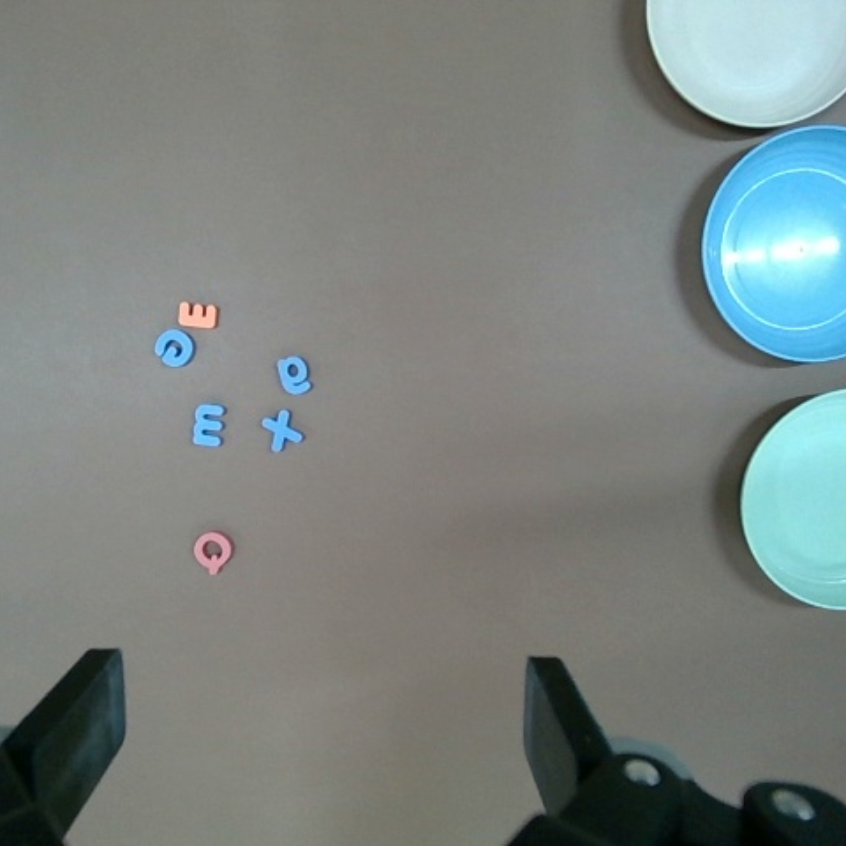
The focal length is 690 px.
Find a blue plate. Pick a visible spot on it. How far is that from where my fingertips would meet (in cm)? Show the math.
Where the fingertips would meet: at (325, 688), depth ≈ 16.4 cm
Blue plate: at (815, 230), depth ≈ 59.6 cm
Ahead = object depth − fingertip depth = 59.6 − 16.4 = 43.2 cm
Right of the fingertips ≈ 40.4 cm
Down from the fingertips ≈ -23.9 cm
Distance = √(ahead² + right² + down²) = √(43.2² + 40.4² + (-23.9)²) = 63.8 cm
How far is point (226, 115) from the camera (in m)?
0.590
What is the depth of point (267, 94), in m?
0.588
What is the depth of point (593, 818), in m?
0.091
